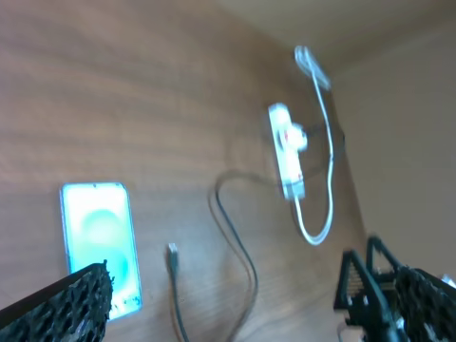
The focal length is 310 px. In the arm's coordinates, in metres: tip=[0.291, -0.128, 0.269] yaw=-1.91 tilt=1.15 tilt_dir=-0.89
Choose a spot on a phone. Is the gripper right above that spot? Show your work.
Phone: pixel (95, 207)
Going straight down, the gripper lands at: (6, 298)
Gap right in the picture: about 0.052 m
Gap up in the picture: about 0.096 m
Picture right, in the arm's axes = (cos(yaw), sin(yaw)) = (cos(-1.91), sin(-1.91)) = (-0.333, -0.943)
Picture up, in the arm's axes = (-sin(yaw), cos(yaw)) = (0.943, -0.333)
Move = gap right * picture right + gap up * picture up = 0.052 * (-0.333, -0.943) + 0.096 * (0.943, -0.333) = (0.073, -0.081) m
Target = tip + move = (0.291, -0.128) + (0.073, -0.081) = (0.364, -0.209) m
Distance to move = sqrt(0.073^2 + (-0.081)^2) = 0.109 m
Lined up (within 0.02 m)? 0.109 >= 0.02, so no
